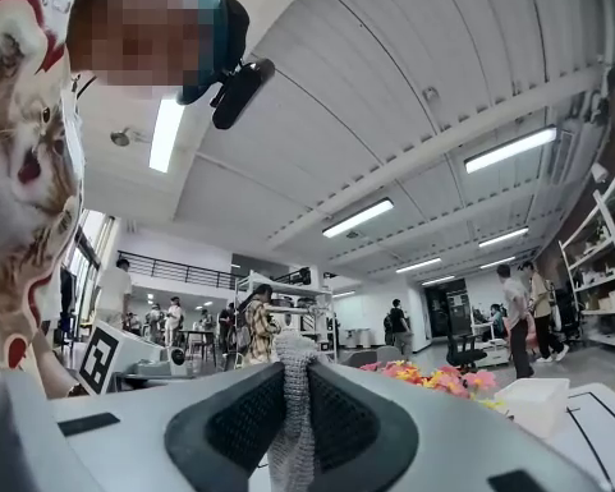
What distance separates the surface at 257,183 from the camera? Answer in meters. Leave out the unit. 2.60
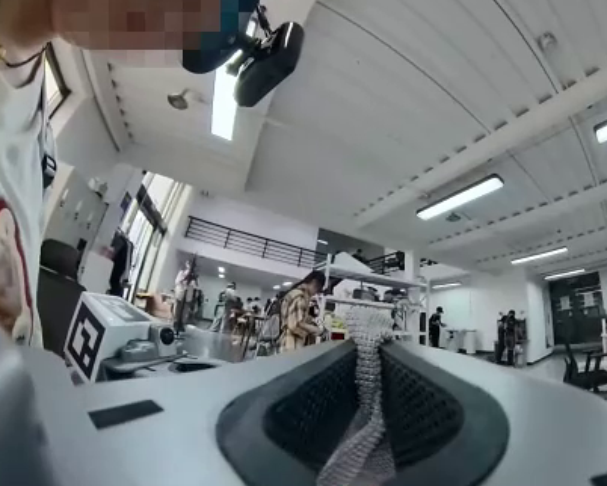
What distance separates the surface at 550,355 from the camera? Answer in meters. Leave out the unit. 3.31
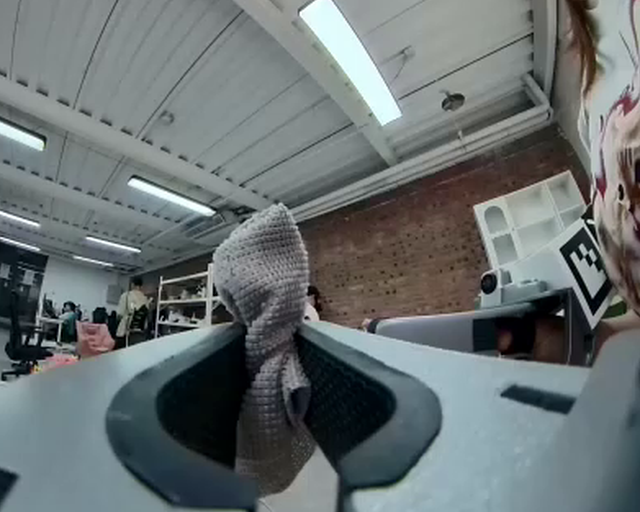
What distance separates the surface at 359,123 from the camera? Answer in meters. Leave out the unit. 2.13
